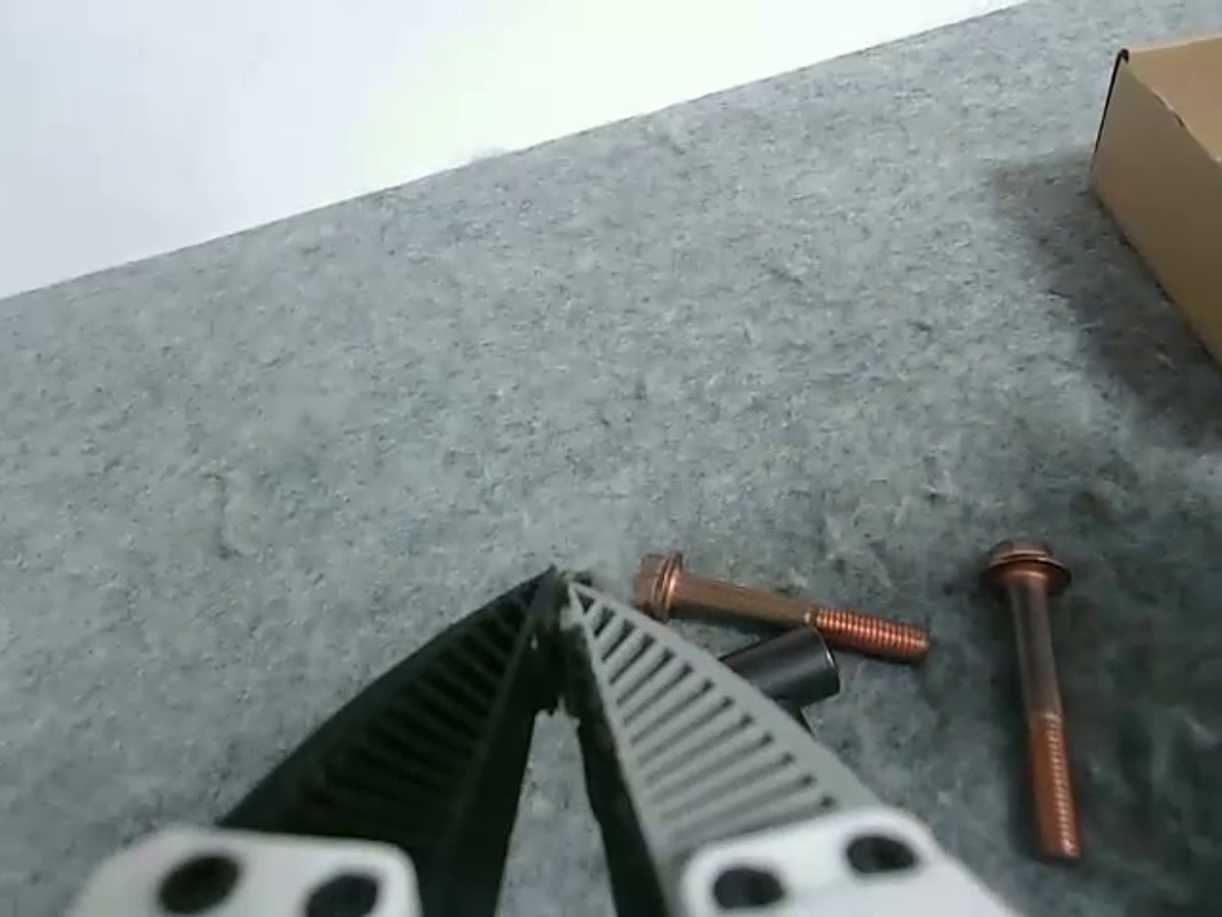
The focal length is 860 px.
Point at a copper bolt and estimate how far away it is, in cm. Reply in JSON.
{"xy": [669, 591], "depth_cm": 22.2}
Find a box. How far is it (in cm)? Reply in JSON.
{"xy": [1156, 170], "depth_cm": 27.7}
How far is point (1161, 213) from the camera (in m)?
0.276
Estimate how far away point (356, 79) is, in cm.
39.5
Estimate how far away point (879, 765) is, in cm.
19.5
